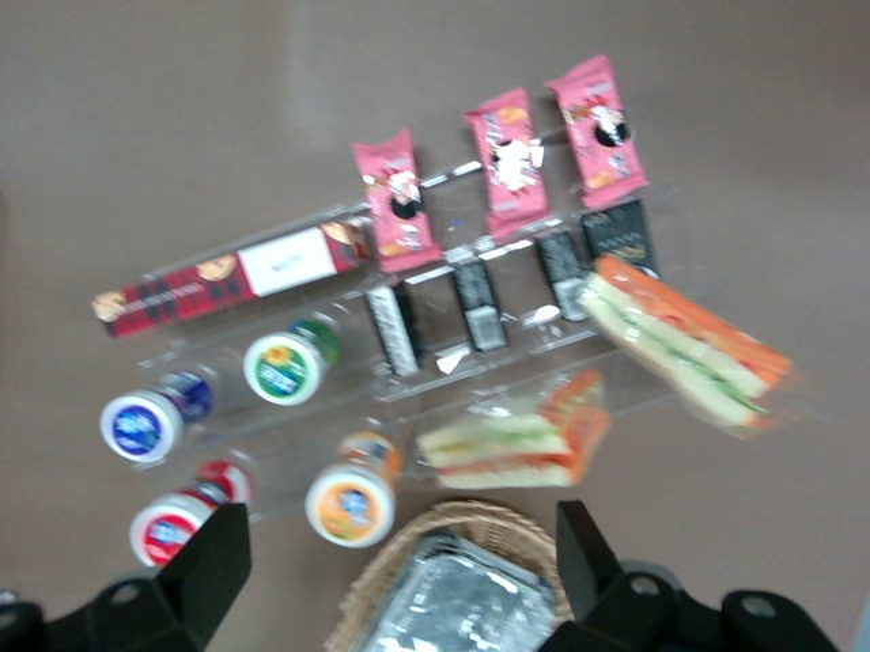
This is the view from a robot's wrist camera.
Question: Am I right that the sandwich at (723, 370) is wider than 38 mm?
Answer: Yes

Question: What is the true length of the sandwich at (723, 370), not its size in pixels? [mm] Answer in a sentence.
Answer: In real life, the sandwich at (723, 370) is about 137 mm long.

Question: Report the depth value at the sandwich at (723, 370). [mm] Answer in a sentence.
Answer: The distance between the camera and the sandwich at (723, 370) comes out to 318 mm.

